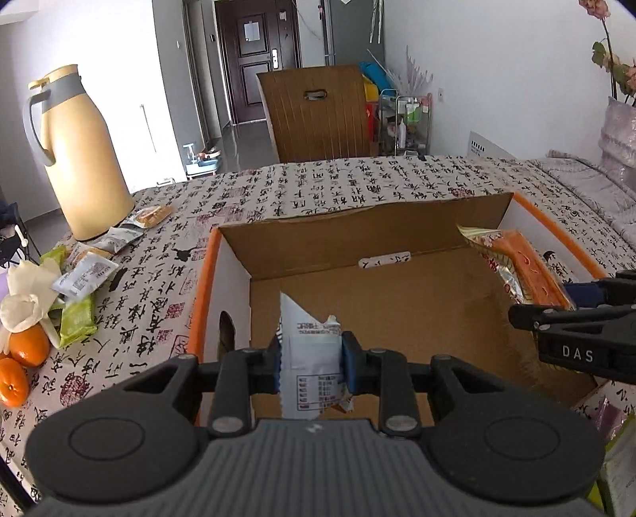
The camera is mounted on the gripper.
Question: I'm trying to figure out how much farther back the cardboard box located at column 398, row 318 is than the white snack packet located at column 309, row 360. Any idea?
Answer: 5.2 in.

Question: distance from camera to the surface at column 502, row 153?
Answer: 42.8 in.

Question: Which one is more in the foreground, the surface at column 503, row 126 or the bench located at column 338, row 187?
Answer: The bench located at column 338, row 187.

